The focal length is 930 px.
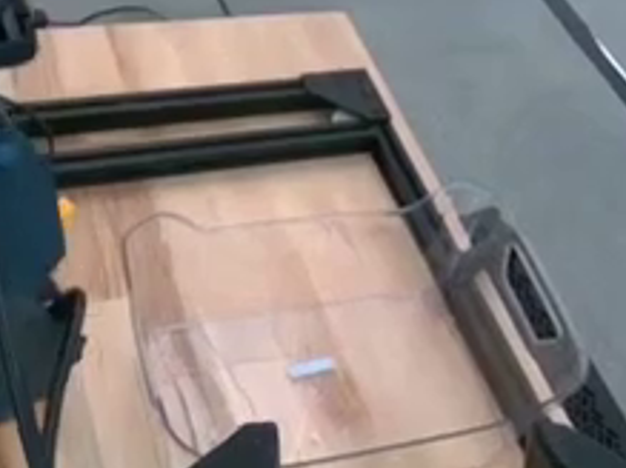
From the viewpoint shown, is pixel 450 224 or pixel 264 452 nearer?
pixel 264 452

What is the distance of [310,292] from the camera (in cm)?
66.6

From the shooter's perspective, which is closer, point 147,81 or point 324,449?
point 324,449

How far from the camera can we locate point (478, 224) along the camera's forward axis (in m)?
0.706

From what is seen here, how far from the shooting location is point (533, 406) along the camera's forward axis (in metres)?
0.604

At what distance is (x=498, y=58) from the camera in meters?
2.224

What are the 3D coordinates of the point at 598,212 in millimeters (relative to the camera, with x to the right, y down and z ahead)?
(603, -43, 1947)

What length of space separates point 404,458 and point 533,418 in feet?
0.297

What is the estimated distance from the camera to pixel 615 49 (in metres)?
2.338

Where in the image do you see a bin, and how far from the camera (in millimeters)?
(310,372), 623 millimeters

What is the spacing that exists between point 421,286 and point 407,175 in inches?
4.06

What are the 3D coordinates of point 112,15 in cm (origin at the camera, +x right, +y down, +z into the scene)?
(-43.5, -47.2, 205.1)

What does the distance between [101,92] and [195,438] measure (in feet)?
1.036

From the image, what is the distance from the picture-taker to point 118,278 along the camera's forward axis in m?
0.643

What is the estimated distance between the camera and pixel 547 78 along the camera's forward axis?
2.211 metres

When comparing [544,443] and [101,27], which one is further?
[101,27]

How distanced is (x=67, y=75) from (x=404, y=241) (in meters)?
0.305

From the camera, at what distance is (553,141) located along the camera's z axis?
2.061 metres
